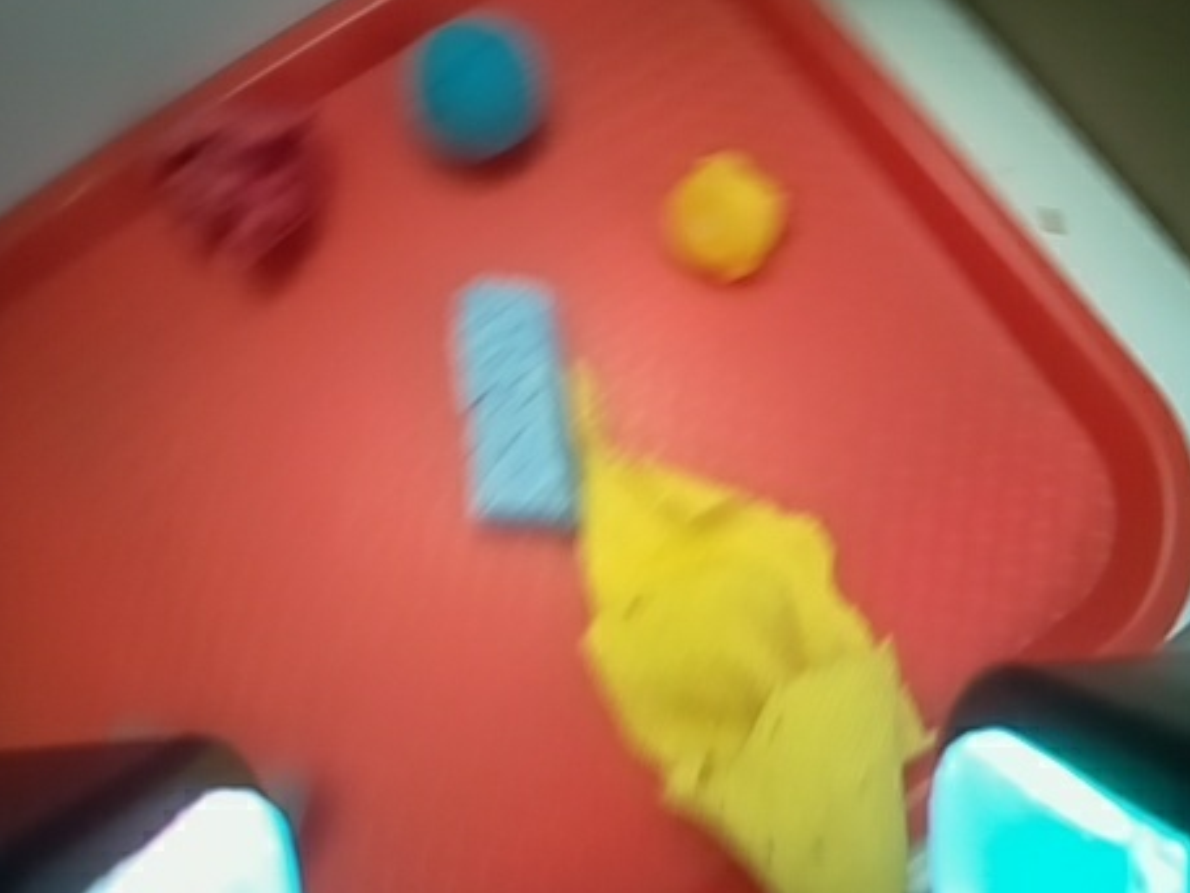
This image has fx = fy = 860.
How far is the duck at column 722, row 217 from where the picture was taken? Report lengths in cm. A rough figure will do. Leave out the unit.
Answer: 25
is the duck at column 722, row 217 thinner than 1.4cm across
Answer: No
